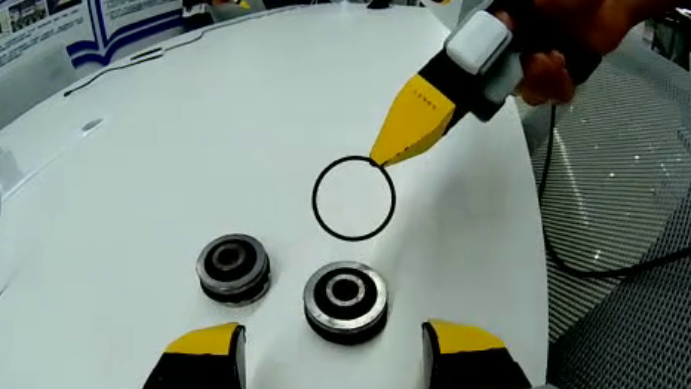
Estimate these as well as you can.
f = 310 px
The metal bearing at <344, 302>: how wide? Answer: 40mm
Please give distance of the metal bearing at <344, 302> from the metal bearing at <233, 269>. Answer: 63mm
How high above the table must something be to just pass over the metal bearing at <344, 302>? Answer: 21mm
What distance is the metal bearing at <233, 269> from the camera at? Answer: 161mm
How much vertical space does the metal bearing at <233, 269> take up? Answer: 22mm
